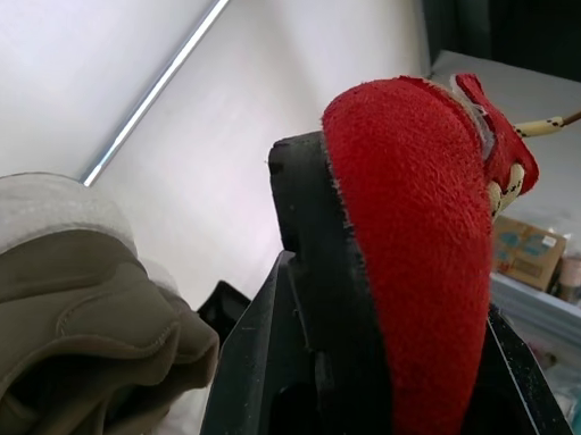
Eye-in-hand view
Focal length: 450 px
### What depth does the camera see pixel <104, 228> at? Measure in cm. Number only.
22.4

### For this image, determine the depth of pixel <63, 349>. Measure in cm. Number only.
18.3

### Can you estimate how far pixel <63, 349> is from pixel <124, 256>? Measure in cm. Number only.
5.1

### Estimate depth: pixel <83, 428>. Measure in cm. Number only.
22.8

### Estimate the camera's range to pixel <124, 256>. Measure in cm. Number only.
21.8

### Next, the distance between pixel <480, 173> and pixel <18, 433>. Measure in cm. Number only.
21.8

### Estimate, in the real 3D scene, the distance from pixel <104, 228> to pixel <179, 350>. Measure in cm. Number only.
8.7

